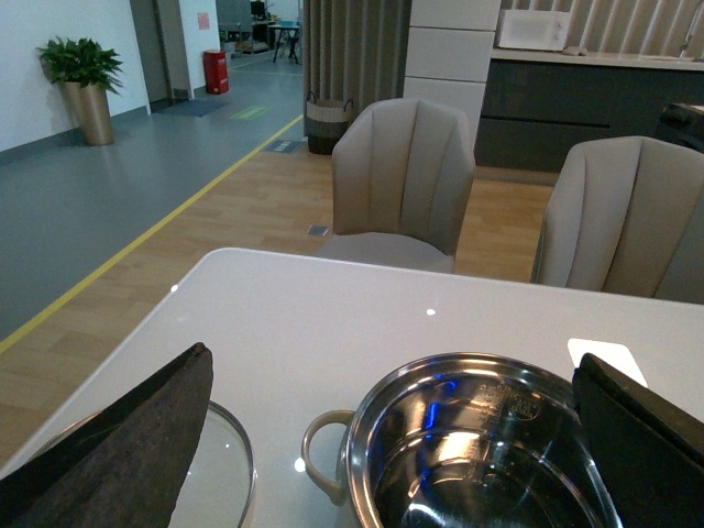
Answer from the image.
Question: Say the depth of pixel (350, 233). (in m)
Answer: 1.63 m

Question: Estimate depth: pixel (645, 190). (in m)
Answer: 1.09 m

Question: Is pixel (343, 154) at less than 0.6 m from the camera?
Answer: nope

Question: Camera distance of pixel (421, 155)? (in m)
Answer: 1.48 m

